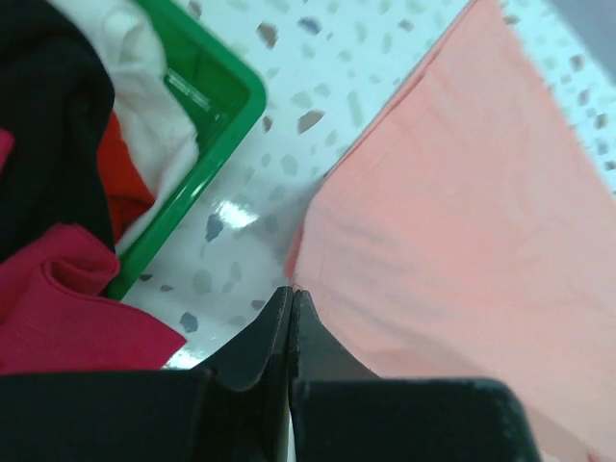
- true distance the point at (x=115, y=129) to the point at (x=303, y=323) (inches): 6.8
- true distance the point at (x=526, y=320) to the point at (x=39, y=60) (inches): 18.1
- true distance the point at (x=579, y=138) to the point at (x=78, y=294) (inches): 20.3
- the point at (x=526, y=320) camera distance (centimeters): 40.8
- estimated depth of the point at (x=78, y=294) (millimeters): 167
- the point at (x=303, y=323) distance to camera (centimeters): 10.3
